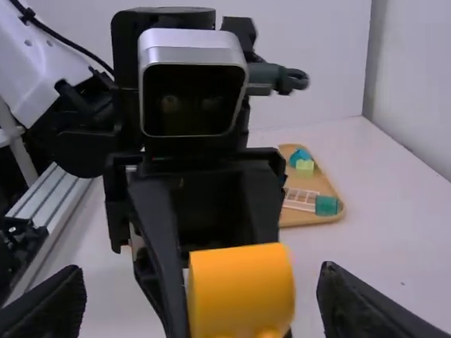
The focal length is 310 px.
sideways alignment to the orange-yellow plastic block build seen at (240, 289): right 1.2 cm
